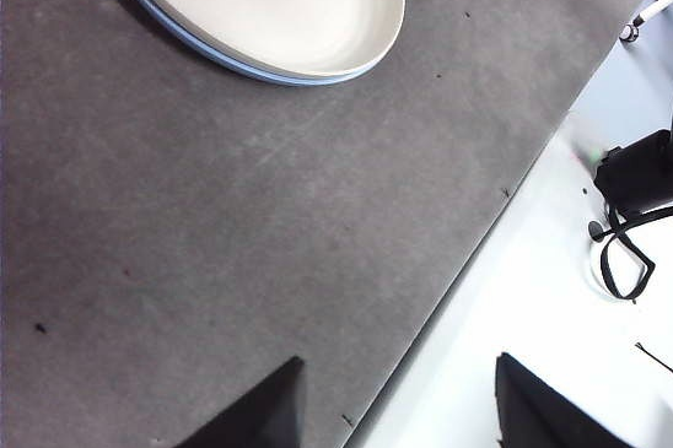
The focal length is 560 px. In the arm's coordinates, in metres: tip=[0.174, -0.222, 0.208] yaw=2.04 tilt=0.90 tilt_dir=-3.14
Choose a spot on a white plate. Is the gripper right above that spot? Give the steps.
White plate: at (292, 9)
Going straight down, the gripper lands at: (212, 435)
Gap right in the image ~ 0.013 m
Gap up in the image ~ 0.268 m
Image right, in the arm's axes = (cos(yaw), sin(yaw)) = (cos(2.04), sin(2.04)) = (-0.452, 0.892)
Image up, in the arm's axes = (-sin(yaw), cos(yaw)) = (-0.892, -0.452)
Move = gap right * image right + gap up * image up = 0.013 * (-0.452, 0.892) + 0.268 * (-0.892, -0.452) = (-0.245, -0.110) m
Target = tip + move = (0.174, -0.222) + (-0.245, -0.110) = (-0.071, -0.332) m
Distance to move = sqrt((-0.245)**2 + (-0.110)**2) = 0.269 m
Lined up (within 0.02 m)? 0.269 >= 0.02, so no
